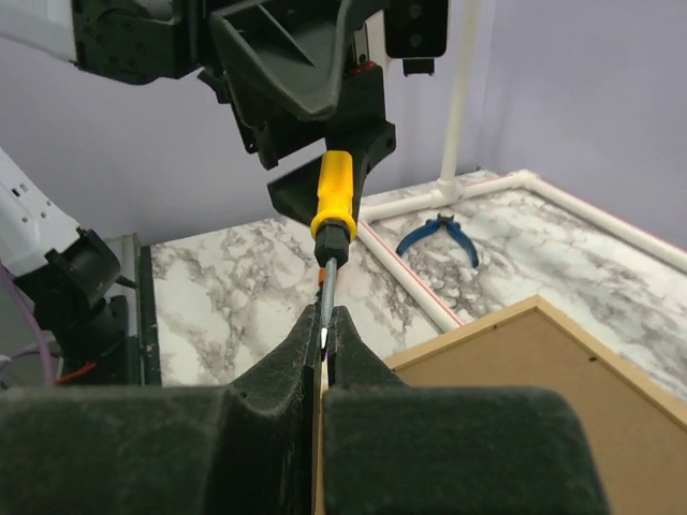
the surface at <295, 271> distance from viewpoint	25.1 inches
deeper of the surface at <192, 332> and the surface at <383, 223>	the surface at <383, 223>
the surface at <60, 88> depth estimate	23.5 inches
